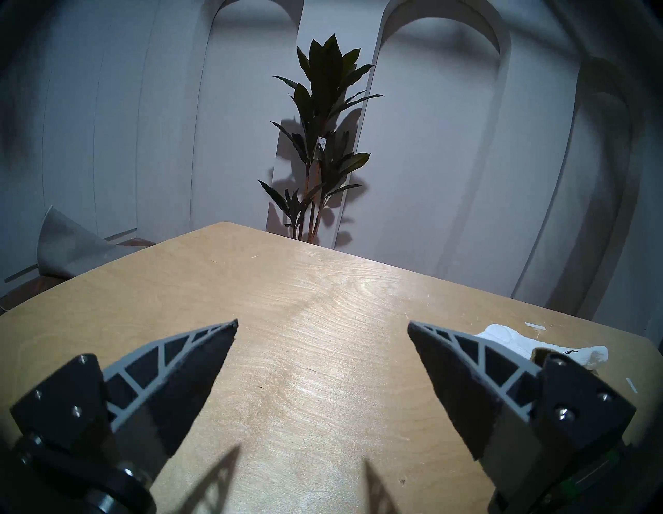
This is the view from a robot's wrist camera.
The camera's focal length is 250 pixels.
point x=329, y=405–point x=470, y=483 distance (mm): 125
camera proximity point x=188, y=415 vs point x=470, y=483: point x=188, y=415
depth to point x=440, y=220 (mm): 1761
nearest pick (point x=211, y=147, point x=308, y=478): point x=308, y=478
point x=372, y=201 or point x=329, y=405 in front: point x=329, y=405
